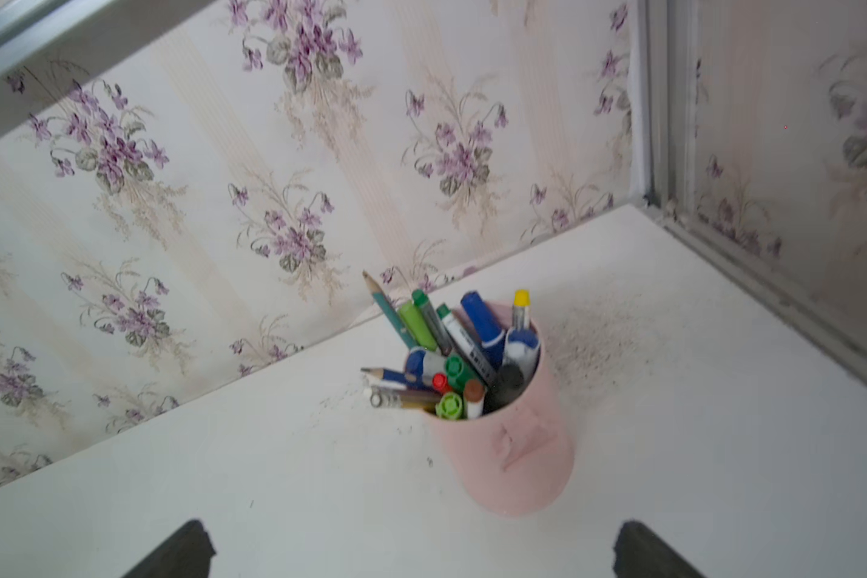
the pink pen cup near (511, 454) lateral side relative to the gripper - Right
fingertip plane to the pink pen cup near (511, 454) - 13.3 centimeters
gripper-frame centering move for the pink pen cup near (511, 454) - 6.8 centimeters right; 10.4 centimeters down
